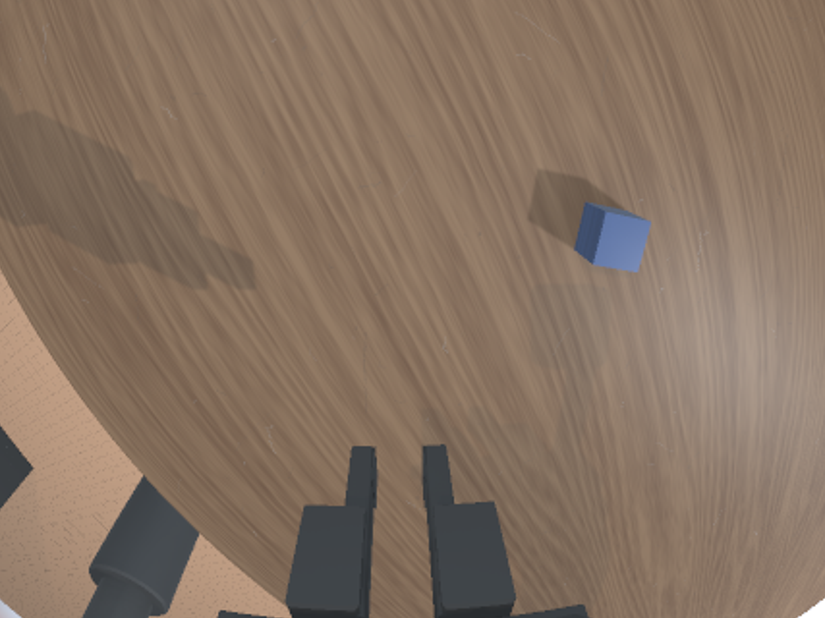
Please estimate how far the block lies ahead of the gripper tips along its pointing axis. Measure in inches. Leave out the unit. 2.1
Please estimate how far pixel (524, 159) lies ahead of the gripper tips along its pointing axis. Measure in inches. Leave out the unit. 3.0
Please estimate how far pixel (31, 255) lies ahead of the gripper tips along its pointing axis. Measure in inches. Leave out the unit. 3.2
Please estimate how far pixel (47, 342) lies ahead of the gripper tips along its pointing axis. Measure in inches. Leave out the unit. 3.2
